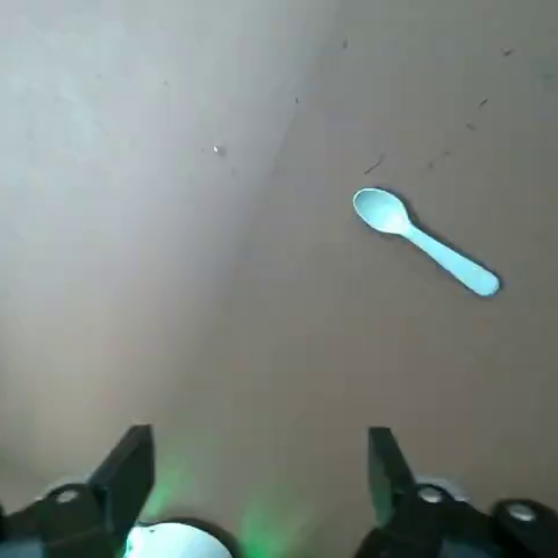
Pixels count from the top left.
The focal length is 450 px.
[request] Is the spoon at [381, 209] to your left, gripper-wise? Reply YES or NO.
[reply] NO.
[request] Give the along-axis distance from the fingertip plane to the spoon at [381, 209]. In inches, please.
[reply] 10.4 inches forward.
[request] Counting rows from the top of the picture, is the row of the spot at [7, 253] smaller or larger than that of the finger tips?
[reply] Smaller.
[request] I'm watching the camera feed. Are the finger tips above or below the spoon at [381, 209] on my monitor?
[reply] Below.
